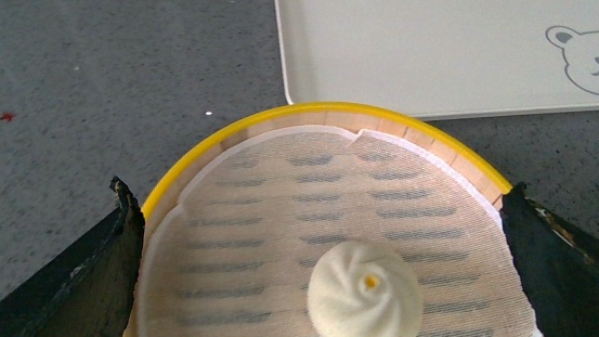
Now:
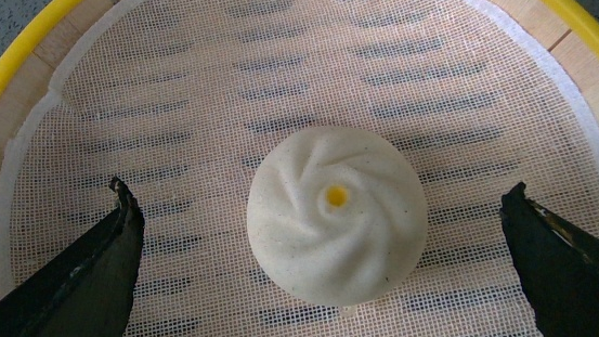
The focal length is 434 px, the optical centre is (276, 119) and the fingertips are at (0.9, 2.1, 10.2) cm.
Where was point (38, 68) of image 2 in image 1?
[174, 189]
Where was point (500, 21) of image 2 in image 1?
[463, 183]
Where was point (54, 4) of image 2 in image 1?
[192, 150]
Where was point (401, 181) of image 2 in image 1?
[407, 277]
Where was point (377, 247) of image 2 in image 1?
[394, 316]
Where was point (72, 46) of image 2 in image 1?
[194, 176]
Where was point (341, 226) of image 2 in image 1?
[373, 300]
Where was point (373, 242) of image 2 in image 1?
[392, 312]
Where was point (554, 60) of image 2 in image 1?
[495, 210]
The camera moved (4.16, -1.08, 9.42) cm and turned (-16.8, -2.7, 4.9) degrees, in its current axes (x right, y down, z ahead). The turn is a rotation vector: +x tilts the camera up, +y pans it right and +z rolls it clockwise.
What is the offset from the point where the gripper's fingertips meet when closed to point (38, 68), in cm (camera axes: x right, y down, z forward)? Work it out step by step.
In image 1: (174, 189)
Lens distortion: small
Corrected for the turn = (174, 189) rotated by (16.8, 2.7, -4.9) degrees = (197, 68)
Disparity in x = 197 - 38 = 159 px
Pixels from centre = 197 - 276 = -79 px
Depth = (focal length · move right - pixels from centre · move ahead) / disparity = (434 · 4.16 - (-79) · 9.42) / 159 = (1805.44 - (-744.18)) / 159 = 2549.62 / 159 = 16.0 cm
Right of the camera = (x - centre x) · depth / focal length = (38 - 276) · 16.0 / 434 = -8.8 cm
Down from the camera = (y - centre y) · depth / focal length = (68 - 119) · 16.0 / 434 = -1.9 cm
Offset = (right, down, depth) - fingertips = (-8.8, -1.9, 16.0) - (0.9, 2.1, 10.2) = (-9.7, -4.0, 5.8) cm
If I closed now, would that point be between the fingertips? no
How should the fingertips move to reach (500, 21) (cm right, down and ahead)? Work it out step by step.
In image 1: (463, 183)
Lens distortion: small, but the shift is too small to rely on once the turn is undone
Depth by eye ≈ 16.3 cm
Right of the camera = (x - centre x) · depth / focal length = (500 - 276) · 16.3 / 434 = 8.4 cm
Down from the camera = (y - centre y) · depth / focal length = (21 - 119) · 16.3 / 434 = -3.7 cm
Offset = (right, down, depth) - fingertips = (8.4, -3.7, 16.3) - (0.9, 2.1, 10.2) = (7.5, -5.8, 6.1) cm
If I closed now, would that point be between the fingertips? no
